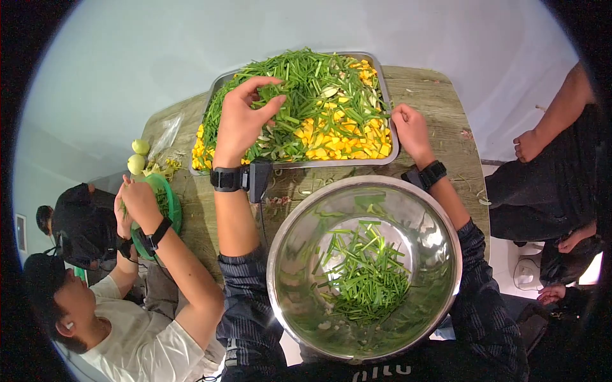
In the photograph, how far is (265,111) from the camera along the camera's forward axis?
0.860 ft

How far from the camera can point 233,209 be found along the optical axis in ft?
0.94

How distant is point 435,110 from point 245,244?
0.53m

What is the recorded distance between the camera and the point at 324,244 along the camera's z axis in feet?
1.25

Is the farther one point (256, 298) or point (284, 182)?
point (284, 182)

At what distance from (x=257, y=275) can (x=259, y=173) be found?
17.2cm

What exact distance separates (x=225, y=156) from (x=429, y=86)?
1.740 feet

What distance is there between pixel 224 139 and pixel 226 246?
6.64 inches

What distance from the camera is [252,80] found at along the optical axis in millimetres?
244

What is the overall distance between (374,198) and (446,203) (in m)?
0.18

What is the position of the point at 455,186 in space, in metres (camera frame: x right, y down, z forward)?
(0.326, -0.015, 0.352)

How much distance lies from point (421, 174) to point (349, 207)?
16.9cm

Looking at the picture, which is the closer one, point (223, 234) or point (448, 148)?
point (223, 234)

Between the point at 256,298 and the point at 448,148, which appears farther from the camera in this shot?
the point at 448,148

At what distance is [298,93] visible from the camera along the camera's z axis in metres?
0.35

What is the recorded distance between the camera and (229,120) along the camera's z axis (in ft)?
0.80

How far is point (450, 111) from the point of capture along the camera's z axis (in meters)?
0.38

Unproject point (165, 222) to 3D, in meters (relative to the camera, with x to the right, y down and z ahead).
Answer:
(-0.335, 0.068, 0.357)

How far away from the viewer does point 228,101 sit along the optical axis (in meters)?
0.24

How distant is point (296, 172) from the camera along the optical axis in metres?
0.42

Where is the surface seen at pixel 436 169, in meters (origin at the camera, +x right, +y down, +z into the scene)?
(0.236, -0.045, 0.312)
